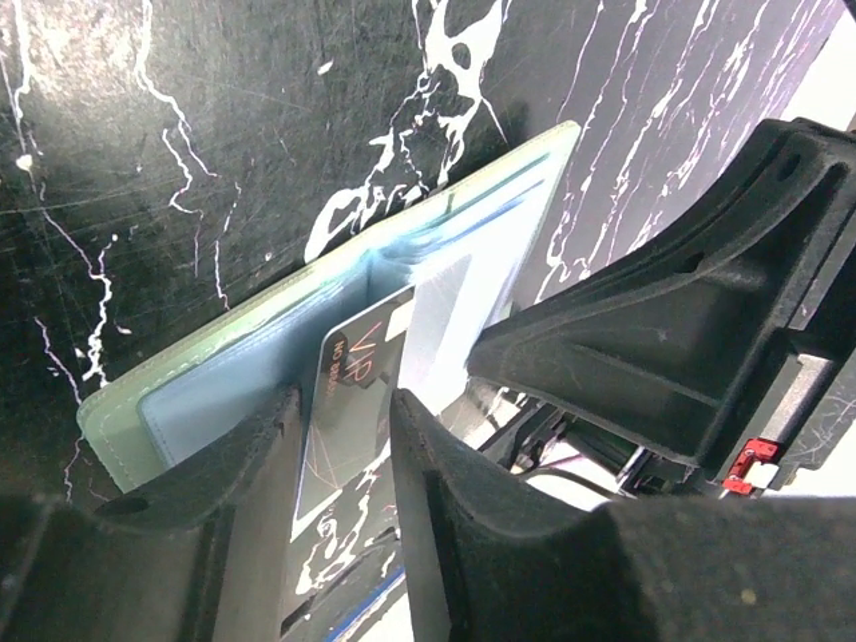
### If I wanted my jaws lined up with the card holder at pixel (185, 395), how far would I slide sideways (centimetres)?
left by 3.2

